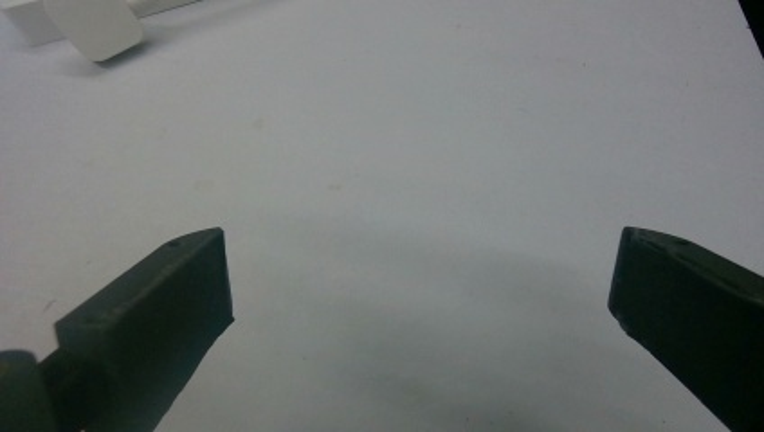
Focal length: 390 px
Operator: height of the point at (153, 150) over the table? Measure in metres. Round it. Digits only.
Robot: 0.00
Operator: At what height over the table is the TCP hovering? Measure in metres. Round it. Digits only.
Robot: 0.04
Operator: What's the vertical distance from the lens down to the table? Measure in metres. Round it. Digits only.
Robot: 0.13
